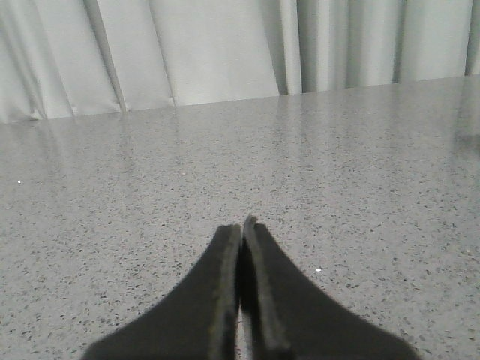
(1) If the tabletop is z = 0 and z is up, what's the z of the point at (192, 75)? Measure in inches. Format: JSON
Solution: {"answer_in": 2.0}
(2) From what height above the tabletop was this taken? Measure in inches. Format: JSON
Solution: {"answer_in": 6.2}
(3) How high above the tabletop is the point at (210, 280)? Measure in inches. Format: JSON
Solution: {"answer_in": 4.1}
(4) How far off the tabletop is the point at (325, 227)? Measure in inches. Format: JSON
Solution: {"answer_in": 0.0}
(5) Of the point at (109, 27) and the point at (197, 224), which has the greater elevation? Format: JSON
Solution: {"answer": "point at (109, 27)"}
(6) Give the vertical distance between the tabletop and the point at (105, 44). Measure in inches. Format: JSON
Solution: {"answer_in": 4.7}
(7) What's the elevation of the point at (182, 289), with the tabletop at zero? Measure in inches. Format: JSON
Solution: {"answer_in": 4.1}
